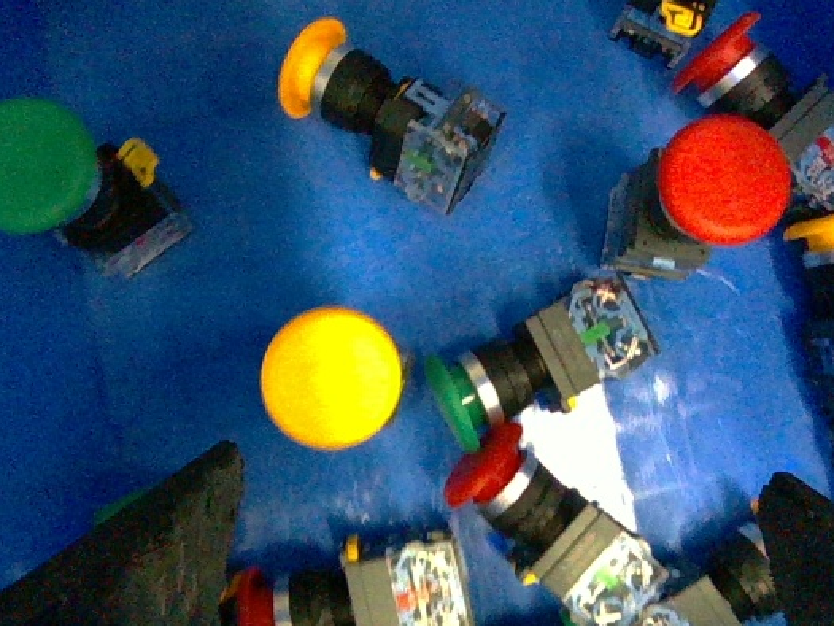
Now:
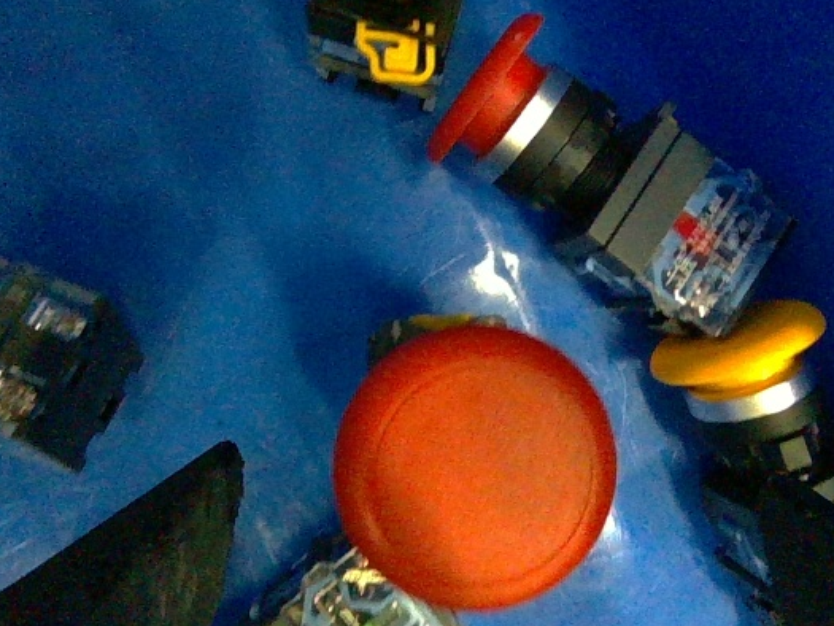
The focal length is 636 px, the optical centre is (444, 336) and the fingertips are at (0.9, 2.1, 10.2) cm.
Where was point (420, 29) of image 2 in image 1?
[696, 6]
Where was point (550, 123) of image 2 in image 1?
[752, 73]
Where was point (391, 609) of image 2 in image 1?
[618, 319]
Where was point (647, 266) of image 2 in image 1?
[797, 161]
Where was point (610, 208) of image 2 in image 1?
[778, 127]
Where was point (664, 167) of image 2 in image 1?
[815, 108]
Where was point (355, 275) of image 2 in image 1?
[606, 151]
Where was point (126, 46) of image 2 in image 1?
[512, 5]
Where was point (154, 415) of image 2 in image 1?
[483, 204]
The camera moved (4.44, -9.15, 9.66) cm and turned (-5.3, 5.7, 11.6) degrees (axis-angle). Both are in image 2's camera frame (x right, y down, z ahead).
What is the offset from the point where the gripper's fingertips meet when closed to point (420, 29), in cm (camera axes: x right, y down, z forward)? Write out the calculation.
In image 1: (696, 6)
Lens distortion: small
With the camera's turn undone = (696, 6) rotated by (5.3, -5.7, -11.6) degrees = (559, -101)
Shift in x = 559 − 420 = 139 px
Pixels from centre = 559 − 444 = 115 px
Depth = (focal length × move right − pixels from centre × move ahead) ÷ shift = (636 × 4.44 − 115 × 9.66) ÷ 139 = (2823.84 − 1110.9) ÷ 139 = 1712.94 ÷ 139 = 12.3 cm
Right of the camera = (x − centre x) × depth ÷ focal length = (420 − 444) × 12.3 ÷ 636 = -0.5 cm
Down from the camera = (y − centre y) × depth ÷ focal length = (29 − 336) × 12.3 ÷ 636 = -5.9 cm
Offset = (right, down, depth) − fingertips = (-0.5, -5.9, 12.3) − (0.9, 2.1, 10.2) = (-1.4, -8.0, 2.1) cm
Between the fingers? no
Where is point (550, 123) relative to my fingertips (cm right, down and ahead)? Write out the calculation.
In image 1: (752, 73)
Lens distortion: small
With the camera's turn undone = (752, 73) rotated by (5.3, -5.7, -11.6) degrees = (626, -39)
Shift in y = -39 − 123 = -162 px
Pixels from centre = -39 − 336 = -375 px
Depth = (focal length × move down − pixels from centre × move ahead) ÷ shift = (636 × (-9.15) − (-375) × 9.66) ÷ (-162) = (-5819.4 − (-3622.5)) ÷ (-162) = -2196.9 ÷ (-162) = 13.6 cm
Right of the camera = (x − centre x) × depth ÷ focal length = (550 − 444) × 13.6 ÷ 636 = 2.3 cm
Down from the camera = (y − centre y) × depth ÷ focal length = (123 − 336) × 13.6 ÷ 636 = -4.6 cm
Offset = (right, down, depth) − fingertips = (2.3, -4.6, 13.6) − (0.9, 2.1, 10.2) = (1.4, -6.7, 3.4) cm
Between the fingers? no
